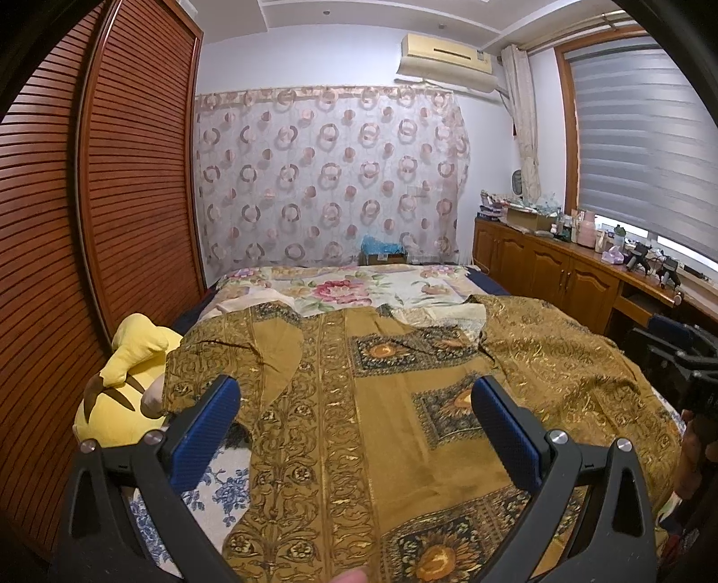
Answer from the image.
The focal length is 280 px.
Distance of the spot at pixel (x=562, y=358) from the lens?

32.6 centimeters

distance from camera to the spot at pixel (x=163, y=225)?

85.4 centimeters

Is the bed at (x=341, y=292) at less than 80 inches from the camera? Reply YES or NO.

YES

